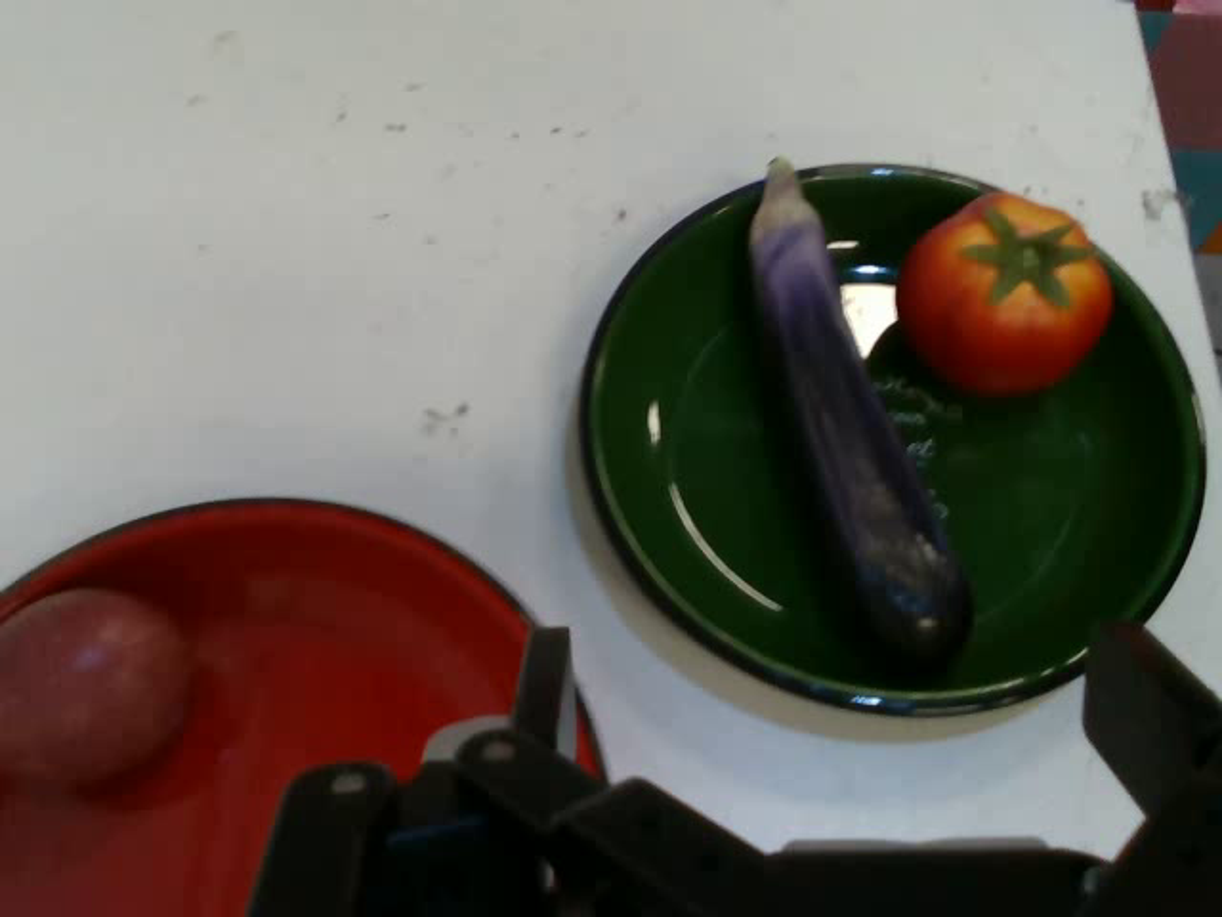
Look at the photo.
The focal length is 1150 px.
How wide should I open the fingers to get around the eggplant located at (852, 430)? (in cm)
3.4
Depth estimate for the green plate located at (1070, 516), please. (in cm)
43.6
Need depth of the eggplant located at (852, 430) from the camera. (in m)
0.410
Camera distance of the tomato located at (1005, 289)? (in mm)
411
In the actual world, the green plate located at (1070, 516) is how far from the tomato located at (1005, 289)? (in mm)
92
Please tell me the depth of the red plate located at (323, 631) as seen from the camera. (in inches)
16.4
